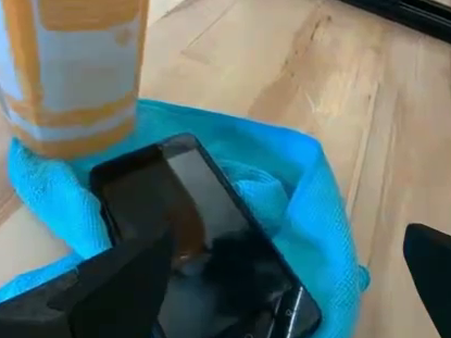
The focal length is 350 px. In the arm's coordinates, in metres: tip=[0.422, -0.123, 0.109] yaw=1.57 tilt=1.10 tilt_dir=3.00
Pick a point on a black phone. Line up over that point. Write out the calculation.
Black phone: at (208, 257)
Spot straight below the gripper: (236, 323)
Gap right in the image: about -0.016 m
Gap up in the image: about 0.034 m
Image right, in the arm's axes = (cos(yaw), sin(yaw)) = (cos(1.57), sin(1.57)) = (0.001, 1.000)
Image up, in the arm's axes = (-sin(yaw), cos(yaw)) = (-1.000, 0.001)
Move = gap right * image right + gap up * image up = -0.016 * (0.001, 1.000) + 0.034 * (-1.000, 0.001) = (-0.034, -0.016) m
Target = tip + move = (0.422, -0.123) + (-0.034, -0.016) = (0.388, -0.139) m
Length of the move = sqrt((-0.034)^2 + (-0.016)^2) = 0.038 m
Lined up before the move (within 0.02 m)? 0.038 >= 0.02, so no
